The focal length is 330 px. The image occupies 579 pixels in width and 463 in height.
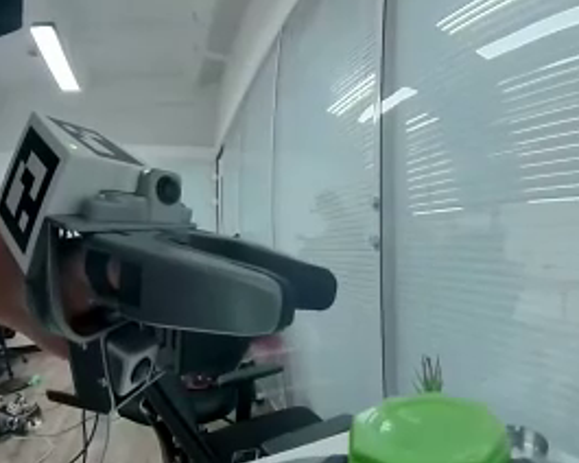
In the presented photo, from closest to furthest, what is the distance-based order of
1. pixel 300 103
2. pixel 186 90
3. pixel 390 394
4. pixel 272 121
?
1. pixel 390 394
2. pixel 300 103
3. pixel 272 121
4. pixel 186 90

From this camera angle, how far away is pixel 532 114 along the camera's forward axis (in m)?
0.44

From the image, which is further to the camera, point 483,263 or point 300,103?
point 300,103

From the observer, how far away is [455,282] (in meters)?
0.59

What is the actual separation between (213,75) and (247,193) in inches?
108.43

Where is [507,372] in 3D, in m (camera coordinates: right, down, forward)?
(0.367, 0.242, 0.449)

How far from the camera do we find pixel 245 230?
264.1 centimetres

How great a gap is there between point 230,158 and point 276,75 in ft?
5.28

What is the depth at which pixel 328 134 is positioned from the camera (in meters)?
1.18

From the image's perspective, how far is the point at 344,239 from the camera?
3.396 ft

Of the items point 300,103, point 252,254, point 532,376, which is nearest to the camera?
point 252,254

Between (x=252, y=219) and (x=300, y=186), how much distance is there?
3.317 feet

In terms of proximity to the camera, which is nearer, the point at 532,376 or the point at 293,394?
the point at 532,376

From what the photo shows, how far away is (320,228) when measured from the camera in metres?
1.23

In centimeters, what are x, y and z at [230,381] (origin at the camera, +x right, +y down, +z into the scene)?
(-22.6, 49.7, 111.8)

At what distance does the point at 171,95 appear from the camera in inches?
183.72

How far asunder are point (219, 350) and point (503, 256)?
1.603ft

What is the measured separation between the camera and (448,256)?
2.000ft

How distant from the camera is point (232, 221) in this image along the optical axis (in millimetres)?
3271

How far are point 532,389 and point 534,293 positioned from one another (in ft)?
0.56

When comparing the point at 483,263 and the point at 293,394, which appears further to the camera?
the point at 293,394

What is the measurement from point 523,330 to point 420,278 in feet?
0.94

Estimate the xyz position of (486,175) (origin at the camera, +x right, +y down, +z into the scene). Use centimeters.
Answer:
(33.9, -11.4, 52.6)
